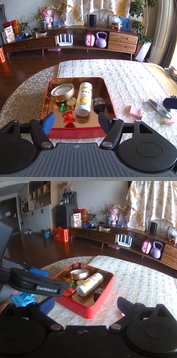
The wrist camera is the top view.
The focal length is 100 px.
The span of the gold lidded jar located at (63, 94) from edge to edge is 7.1 centimeters.
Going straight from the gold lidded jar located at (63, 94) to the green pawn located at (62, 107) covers 4.1 centimeters.
